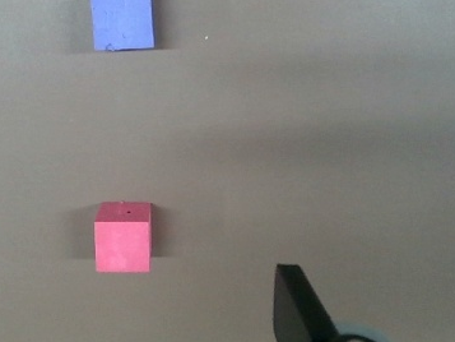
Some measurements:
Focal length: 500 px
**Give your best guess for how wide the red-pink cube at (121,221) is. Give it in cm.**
Roughly 6.0 centimetres.

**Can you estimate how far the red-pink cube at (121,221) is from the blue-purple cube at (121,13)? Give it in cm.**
Roughly 22.4 centimetres.

